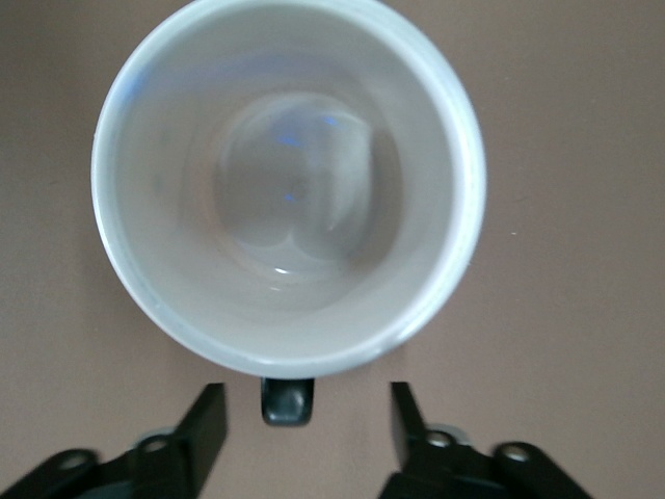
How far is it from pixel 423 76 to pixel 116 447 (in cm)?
20.6

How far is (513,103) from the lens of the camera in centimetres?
18.1

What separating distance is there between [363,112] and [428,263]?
0.298ft

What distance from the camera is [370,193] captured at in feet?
0.595

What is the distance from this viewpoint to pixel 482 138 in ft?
0.597

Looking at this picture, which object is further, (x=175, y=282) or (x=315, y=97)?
(x=315, y=97)

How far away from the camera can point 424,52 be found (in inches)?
3.88

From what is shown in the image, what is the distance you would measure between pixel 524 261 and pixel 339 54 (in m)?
0.130

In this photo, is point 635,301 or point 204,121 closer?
point 204,121

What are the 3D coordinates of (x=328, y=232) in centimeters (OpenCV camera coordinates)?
(-0.3, -0.9, 18.2)

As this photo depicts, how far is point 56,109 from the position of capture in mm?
166

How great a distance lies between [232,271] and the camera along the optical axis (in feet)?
0.511

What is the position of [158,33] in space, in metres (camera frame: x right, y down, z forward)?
(-0.038, -0.047, 0.087)

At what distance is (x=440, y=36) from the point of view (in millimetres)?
174

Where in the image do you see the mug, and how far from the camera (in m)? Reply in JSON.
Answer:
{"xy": [286, 187], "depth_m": 0.178}

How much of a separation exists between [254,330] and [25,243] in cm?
13.1

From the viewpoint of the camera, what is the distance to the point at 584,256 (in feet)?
0.637
